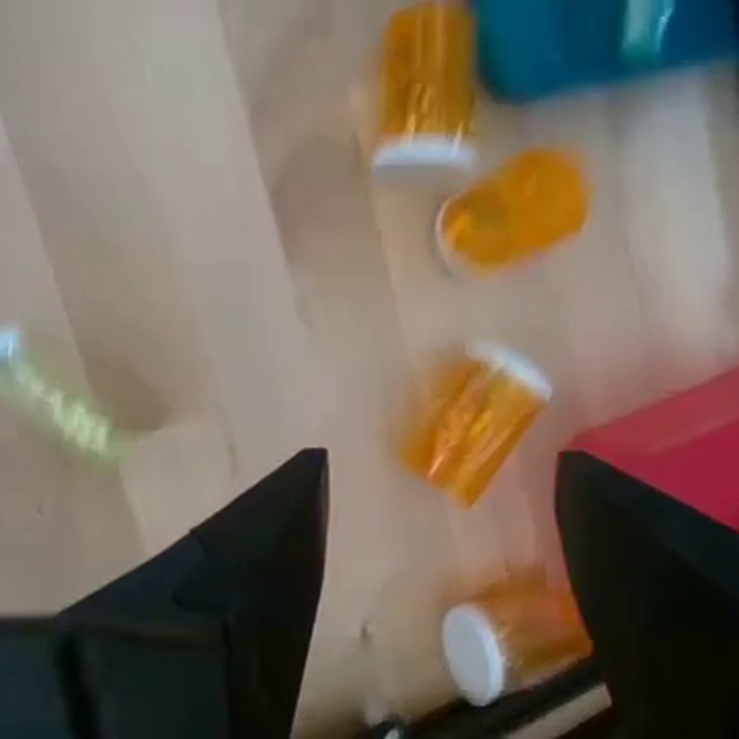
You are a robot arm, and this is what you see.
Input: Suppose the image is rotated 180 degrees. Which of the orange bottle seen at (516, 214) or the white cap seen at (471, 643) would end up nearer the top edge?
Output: the white cap
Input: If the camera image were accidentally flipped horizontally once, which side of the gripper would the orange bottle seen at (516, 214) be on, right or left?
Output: left
